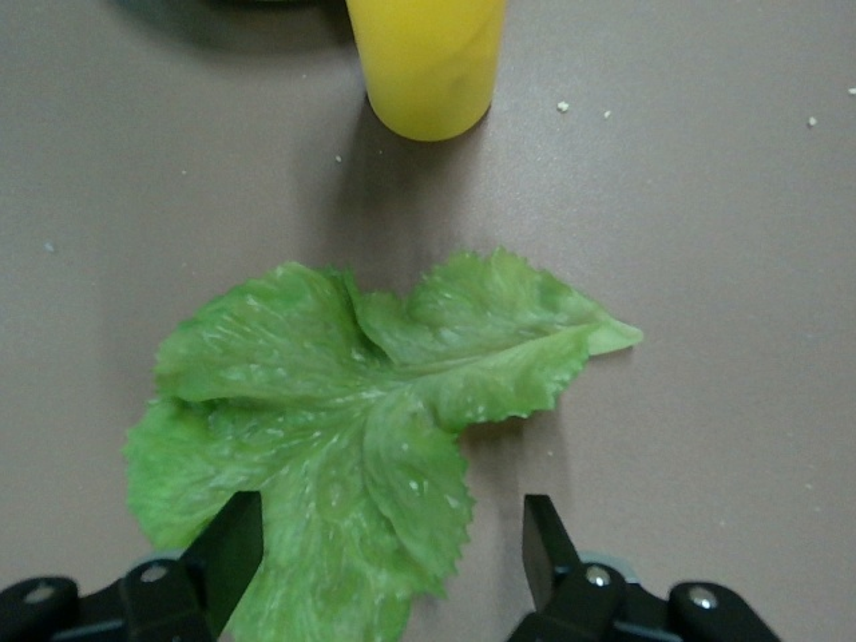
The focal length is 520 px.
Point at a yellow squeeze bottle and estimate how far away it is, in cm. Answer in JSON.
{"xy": [425, 60], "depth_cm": 14.1}
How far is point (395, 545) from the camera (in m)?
0.16
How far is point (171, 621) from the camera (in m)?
0.09
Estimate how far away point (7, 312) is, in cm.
19.0
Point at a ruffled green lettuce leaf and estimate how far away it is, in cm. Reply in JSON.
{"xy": [348, 401], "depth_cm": 16.5}
